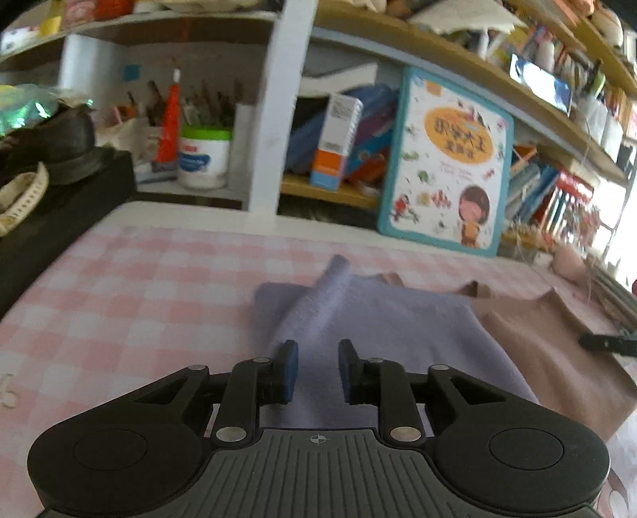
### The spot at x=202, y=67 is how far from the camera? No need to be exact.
0.51 m

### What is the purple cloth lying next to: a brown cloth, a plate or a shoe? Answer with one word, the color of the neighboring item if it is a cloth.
Brown

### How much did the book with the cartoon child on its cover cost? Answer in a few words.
Can't tell from the photo

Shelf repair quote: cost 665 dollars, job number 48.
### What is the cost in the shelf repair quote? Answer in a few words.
665 dollars

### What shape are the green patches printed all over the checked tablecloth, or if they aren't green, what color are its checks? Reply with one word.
Pink

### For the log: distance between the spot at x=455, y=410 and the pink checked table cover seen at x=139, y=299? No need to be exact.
0.23 m

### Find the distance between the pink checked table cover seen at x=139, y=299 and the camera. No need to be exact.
0.21 m

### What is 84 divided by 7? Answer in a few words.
It is 12

